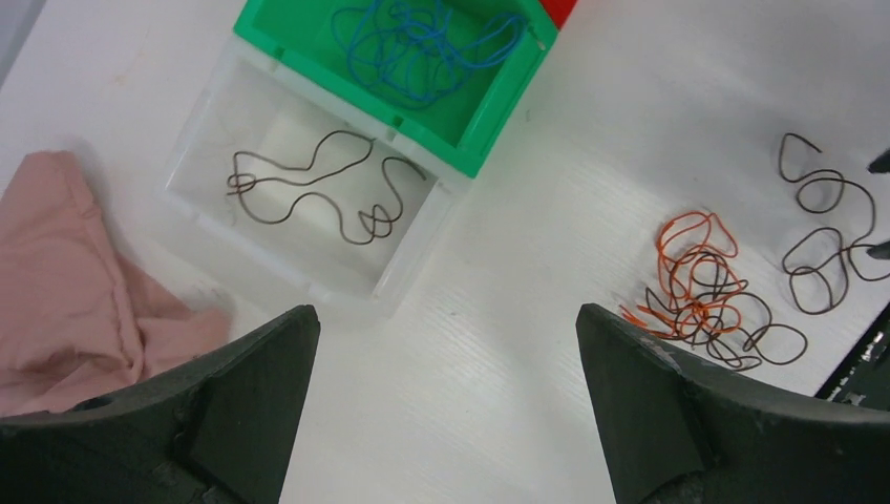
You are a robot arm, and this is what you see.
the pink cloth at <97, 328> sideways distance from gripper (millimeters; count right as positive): -275
